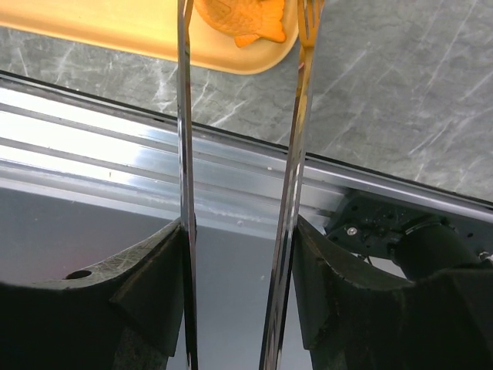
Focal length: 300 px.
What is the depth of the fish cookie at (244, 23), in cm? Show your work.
Real size ≈ 4.7 cm
Endpoints: (206, 23), (282, 23)
Size in the image = 282 - 206 = 76 px
Distance from the camera = focal length * real size / size in the image = 300 * 4.7 / 76 = 18.6 cm
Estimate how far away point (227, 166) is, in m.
0.257
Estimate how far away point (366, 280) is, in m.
0.071
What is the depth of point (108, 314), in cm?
6.1
